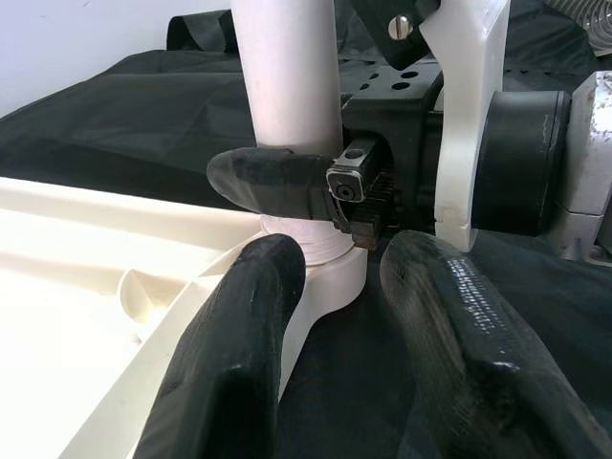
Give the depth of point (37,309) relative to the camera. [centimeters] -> Approximately 22 centimeters.
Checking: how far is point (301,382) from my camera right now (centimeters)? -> Approximately 18 centimeters.
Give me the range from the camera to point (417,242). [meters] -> Approximately 0.08 meters.
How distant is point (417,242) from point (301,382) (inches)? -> Approximately 5 inches.
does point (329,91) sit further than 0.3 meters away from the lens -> No.
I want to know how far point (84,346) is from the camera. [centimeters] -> Approximately 20 centimeters.
